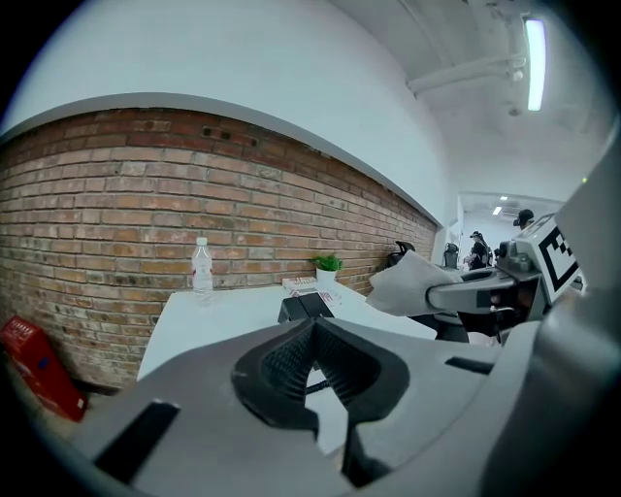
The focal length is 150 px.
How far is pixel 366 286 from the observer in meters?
1.118

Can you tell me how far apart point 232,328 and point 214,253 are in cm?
30.5

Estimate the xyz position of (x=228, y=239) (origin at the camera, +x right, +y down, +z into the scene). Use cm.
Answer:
(-33.1, -3.5, 53.6)

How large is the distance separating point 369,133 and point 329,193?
16.77 inches

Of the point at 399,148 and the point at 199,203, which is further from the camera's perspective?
the point at 399,148

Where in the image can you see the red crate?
[34, 369]

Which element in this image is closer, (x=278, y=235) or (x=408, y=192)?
(x=278, y=235)

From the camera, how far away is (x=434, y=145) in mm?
1332

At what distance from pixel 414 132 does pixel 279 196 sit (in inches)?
56.23

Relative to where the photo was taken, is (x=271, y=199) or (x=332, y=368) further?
(x=271, y=199)

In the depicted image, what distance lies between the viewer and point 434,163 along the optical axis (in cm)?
135.3

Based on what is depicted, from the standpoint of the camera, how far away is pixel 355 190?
87.5 cm

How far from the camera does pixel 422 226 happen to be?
169.5 cm

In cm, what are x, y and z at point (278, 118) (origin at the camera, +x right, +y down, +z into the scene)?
(-12.0, -46.8, 42.4)

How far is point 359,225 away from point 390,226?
1.435 feet

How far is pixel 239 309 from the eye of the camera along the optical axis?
44.9 centimetres

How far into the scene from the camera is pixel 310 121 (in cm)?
48.1

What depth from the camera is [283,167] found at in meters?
0.607
